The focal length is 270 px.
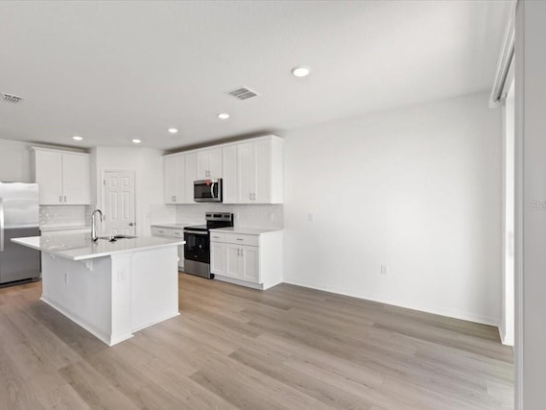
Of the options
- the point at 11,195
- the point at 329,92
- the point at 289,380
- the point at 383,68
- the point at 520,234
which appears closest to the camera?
the point at 520,234

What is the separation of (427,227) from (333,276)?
1478 millimetres

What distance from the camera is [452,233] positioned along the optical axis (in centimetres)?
322

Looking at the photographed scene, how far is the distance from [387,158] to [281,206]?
73.4 inches

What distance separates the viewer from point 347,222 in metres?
3.99

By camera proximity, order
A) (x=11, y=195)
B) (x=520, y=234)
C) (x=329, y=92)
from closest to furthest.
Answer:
1. (x=520, y=234)
2. (x=329, y=92)
3. (x=11, y=195)

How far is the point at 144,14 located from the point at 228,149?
10.6 feet

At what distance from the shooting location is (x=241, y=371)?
87.2 inches

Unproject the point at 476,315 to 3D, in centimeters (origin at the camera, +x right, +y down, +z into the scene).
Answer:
(228, 124, 309)

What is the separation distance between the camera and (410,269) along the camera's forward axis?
350 cm

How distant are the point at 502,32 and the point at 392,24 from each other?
832mm

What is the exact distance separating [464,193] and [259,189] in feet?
9.25

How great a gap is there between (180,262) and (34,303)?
88.5 inches

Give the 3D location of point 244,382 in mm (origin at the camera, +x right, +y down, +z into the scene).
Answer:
(-219, 1344, 2079)

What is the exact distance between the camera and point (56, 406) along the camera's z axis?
72.1 inches

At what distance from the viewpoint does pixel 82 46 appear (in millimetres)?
2094

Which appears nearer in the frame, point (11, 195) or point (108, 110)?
point (108, 110)

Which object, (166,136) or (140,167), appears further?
(140,167)

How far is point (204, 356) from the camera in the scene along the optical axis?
2418 mm

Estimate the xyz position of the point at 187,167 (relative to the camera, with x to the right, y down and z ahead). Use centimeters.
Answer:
(-179, -78, 573)

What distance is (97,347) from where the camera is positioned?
259cm

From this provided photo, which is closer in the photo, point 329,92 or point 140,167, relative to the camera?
point 329,92

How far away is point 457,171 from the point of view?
317 cm
